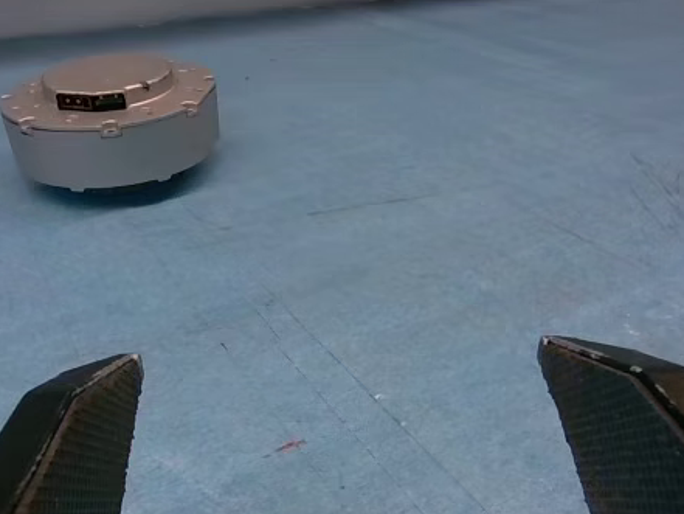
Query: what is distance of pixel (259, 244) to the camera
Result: 23.4 centimeters
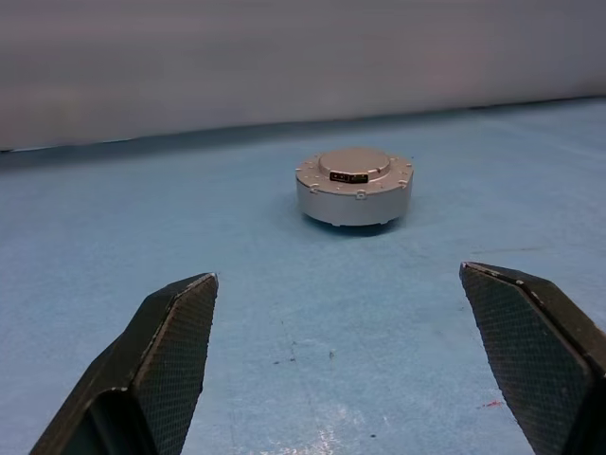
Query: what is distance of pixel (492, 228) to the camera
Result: 28.6 centimeters
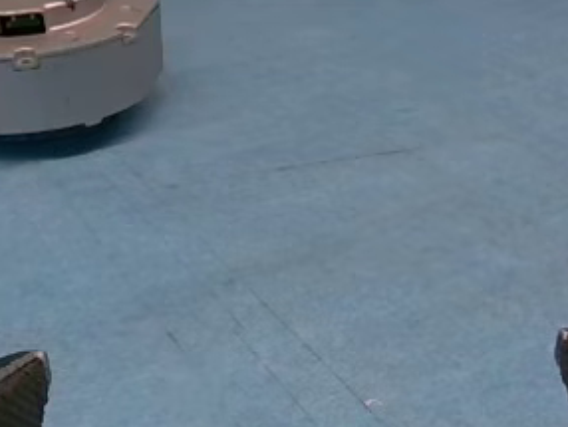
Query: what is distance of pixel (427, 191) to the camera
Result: 24.6 centimeters
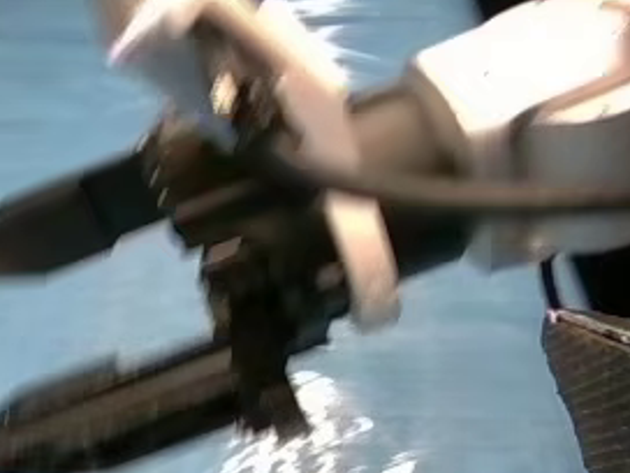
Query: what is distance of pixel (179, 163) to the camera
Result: 20.3 centimeters
